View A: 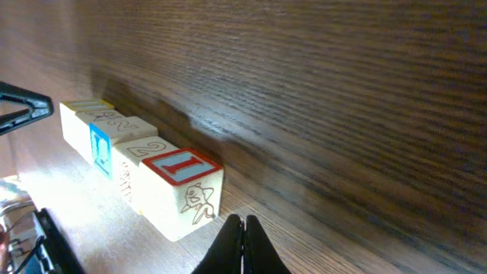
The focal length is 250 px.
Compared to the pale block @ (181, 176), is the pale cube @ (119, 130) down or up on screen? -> Up
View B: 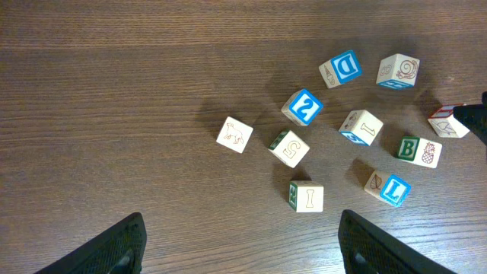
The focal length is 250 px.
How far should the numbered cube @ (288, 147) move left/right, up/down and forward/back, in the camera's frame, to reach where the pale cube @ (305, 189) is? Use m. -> Right 0.020 metres, down 0.048 metres, forward 0.005 metres
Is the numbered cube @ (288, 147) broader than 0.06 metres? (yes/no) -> No
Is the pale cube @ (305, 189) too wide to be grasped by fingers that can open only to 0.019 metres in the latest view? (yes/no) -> Yes
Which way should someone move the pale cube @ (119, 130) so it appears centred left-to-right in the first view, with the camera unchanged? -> Right
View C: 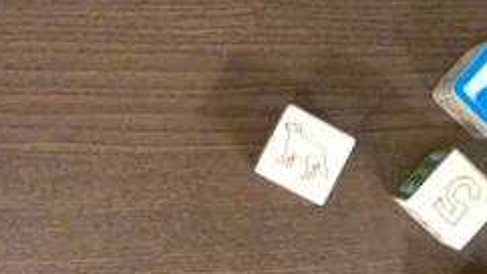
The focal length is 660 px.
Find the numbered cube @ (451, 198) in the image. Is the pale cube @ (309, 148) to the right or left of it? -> Left
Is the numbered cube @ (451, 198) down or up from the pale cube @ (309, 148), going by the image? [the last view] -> Down
